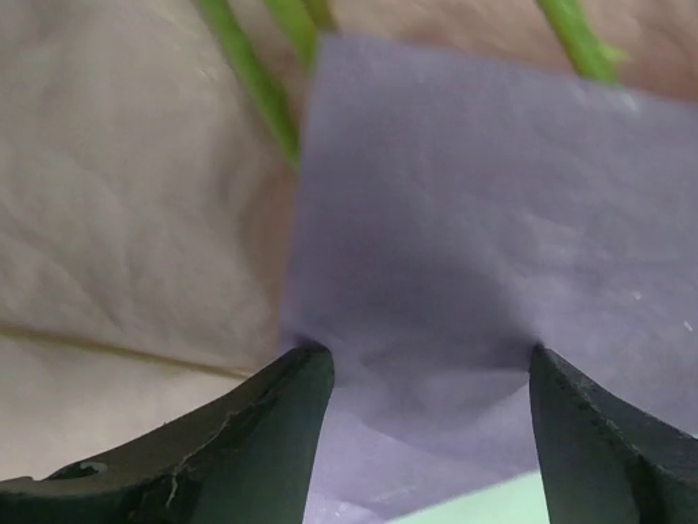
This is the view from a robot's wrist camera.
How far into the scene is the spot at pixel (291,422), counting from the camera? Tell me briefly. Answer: Close to 117 mm.
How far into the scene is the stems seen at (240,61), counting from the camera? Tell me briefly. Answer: Close to 121 mm.
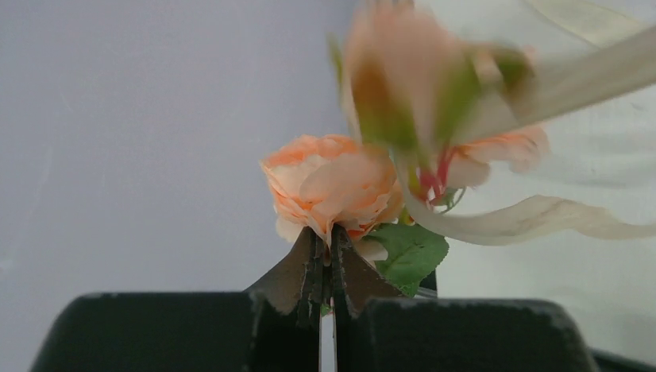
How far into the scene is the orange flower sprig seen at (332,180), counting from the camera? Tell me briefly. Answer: Close to 119 mm.
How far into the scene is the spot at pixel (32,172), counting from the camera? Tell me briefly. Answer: Close to 211 mm.
